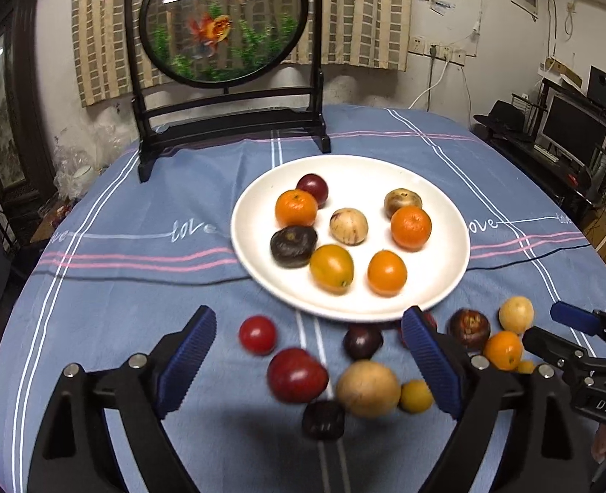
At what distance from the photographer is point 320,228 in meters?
0.291

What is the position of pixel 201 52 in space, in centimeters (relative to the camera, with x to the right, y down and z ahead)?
(-17.8, -33.2, 33.7)

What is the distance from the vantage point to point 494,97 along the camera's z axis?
0.982m

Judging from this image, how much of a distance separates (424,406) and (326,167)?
30.8cm

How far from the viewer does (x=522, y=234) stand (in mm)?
271

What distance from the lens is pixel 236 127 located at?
0.449 m

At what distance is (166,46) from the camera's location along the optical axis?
0.307 m

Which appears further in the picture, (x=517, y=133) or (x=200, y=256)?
(x=517, y=133)

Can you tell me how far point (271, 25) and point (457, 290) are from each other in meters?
0.483

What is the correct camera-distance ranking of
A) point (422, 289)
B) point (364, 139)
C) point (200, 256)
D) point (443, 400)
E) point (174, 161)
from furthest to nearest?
point (364, 139), point (174, 161), point (200, 256), point (422, 289), point (443, 400)

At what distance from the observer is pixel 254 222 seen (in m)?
0.281

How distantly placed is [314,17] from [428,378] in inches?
20.53

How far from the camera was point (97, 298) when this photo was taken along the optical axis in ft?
0.707

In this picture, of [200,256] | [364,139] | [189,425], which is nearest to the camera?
[189,425]

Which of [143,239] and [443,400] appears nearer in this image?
[443,400]

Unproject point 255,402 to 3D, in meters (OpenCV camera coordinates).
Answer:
(-0.035, 0.114, 0.166)

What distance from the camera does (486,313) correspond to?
20.7 cm

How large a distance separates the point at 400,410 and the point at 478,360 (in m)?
0.122

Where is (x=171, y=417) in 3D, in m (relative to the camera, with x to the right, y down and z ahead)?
(-0.100, 0.131, 0.149)

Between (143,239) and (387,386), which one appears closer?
(387,386)

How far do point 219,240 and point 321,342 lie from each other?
145 mm

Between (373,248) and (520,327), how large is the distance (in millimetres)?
176

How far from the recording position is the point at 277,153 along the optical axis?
44.6 centimetres
